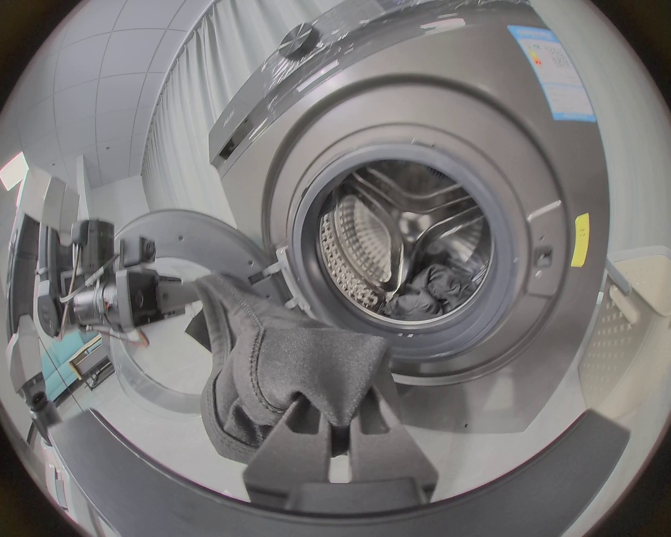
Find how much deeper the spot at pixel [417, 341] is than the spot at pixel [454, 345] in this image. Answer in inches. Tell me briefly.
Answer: Roughly 2.4 inches farther from the camera.
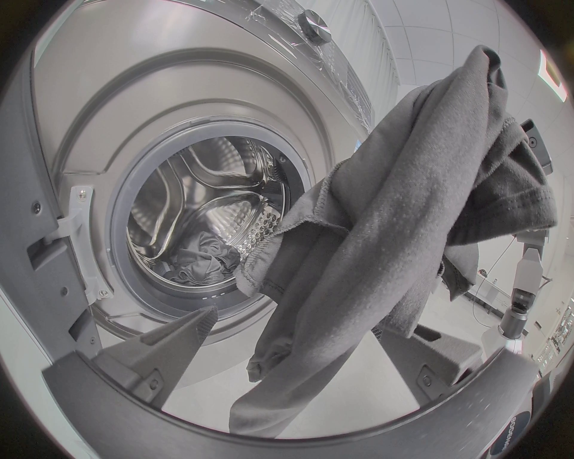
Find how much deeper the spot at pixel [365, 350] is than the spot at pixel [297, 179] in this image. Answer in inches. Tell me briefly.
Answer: Roughly 12.0 inches farther from the camera.
